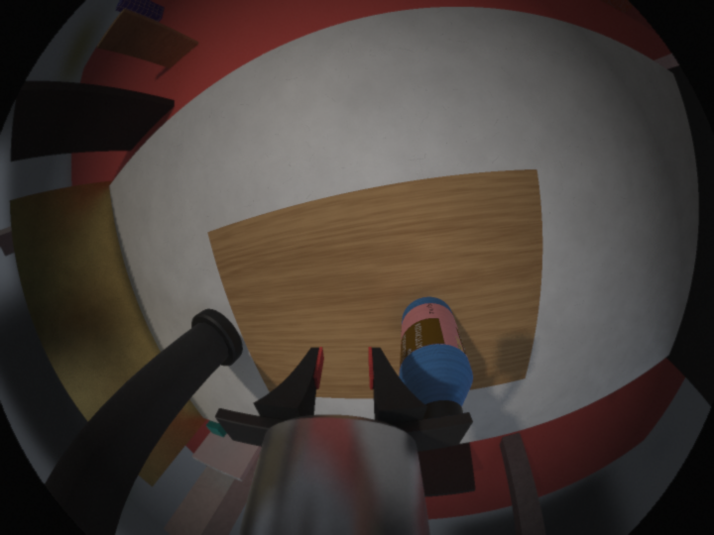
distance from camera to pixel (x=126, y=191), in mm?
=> Roughly 272 millimetres.
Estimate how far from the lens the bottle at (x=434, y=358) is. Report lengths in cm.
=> Looks like 13.8 centimetres.
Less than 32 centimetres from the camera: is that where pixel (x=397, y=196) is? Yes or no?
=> Yes
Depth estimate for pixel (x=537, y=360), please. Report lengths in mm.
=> Close to 224 millimetres.
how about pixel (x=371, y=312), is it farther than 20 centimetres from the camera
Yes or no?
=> Yes
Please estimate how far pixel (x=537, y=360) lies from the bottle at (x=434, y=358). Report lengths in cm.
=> Straight line: 20.9 centimetres.
